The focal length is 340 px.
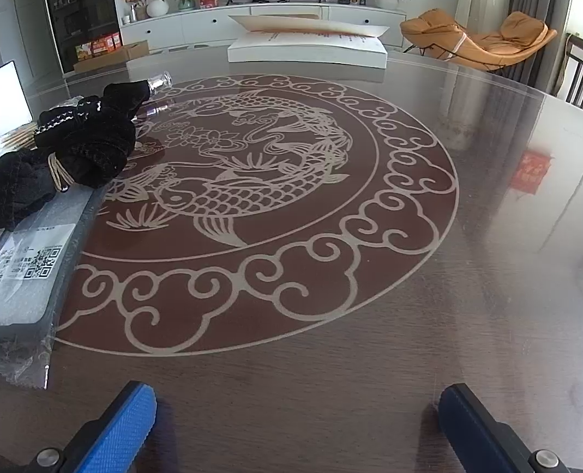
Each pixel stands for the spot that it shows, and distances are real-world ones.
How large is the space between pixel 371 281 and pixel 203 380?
83 mm

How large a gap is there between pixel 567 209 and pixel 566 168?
0.091m

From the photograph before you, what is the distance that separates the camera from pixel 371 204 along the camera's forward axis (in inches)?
7.29

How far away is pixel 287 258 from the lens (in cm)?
15.6

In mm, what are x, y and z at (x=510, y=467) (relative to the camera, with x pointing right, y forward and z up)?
(53, 53, -53)

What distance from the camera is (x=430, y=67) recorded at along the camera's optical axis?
1.397 feet

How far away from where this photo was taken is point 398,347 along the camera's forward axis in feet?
0.403

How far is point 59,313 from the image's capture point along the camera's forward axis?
13.2 centimetres

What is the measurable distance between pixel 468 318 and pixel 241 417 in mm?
105

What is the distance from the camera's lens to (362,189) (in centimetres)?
19.6

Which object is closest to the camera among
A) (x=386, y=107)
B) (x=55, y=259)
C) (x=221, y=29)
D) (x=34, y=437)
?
(x=34, y=437)

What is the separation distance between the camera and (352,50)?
1.266 feet

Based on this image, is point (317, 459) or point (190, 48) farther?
point (190, 48)

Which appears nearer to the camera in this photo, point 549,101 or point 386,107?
point 386,107

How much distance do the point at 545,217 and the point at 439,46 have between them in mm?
1876

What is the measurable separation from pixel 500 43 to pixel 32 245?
7.576ft

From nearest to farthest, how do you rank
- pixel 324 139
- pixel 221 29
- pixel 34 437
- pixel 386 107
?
1. pixel 34 437
2. pixel 324 139
3. pixel 386 107
4. pixel 221 29

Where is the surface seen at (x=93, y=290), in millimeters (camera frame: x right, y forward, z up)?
(-98, 144, -23)

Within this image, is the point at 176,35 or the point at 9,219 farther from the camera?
the point at 176,35

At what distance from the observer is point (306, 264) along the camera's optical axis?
0.154 metres

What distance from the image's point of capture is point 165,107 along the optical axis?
301 millimetres

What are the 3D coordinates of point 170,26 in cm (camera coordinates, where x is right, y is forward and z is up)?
(-102.9, 238.0, 187.7)

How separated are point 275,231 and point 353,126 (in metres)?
0.135
